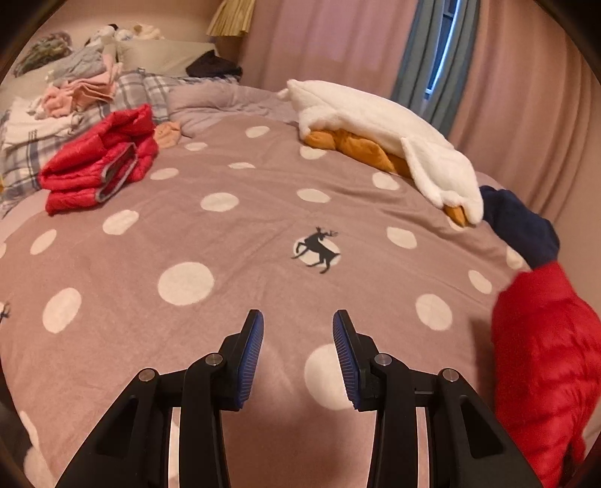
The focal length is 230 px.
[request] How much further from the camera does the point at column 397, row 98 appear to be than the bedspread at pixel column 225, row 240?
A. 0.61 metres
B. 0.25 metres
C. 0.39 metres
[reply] A
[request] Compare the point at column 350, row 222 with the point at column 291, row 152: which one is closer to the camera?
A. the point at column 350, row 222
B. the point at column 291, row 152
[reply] A
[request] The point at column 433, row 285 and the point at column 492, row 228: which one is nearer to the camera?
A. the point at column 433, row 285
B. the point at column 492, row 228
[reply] A
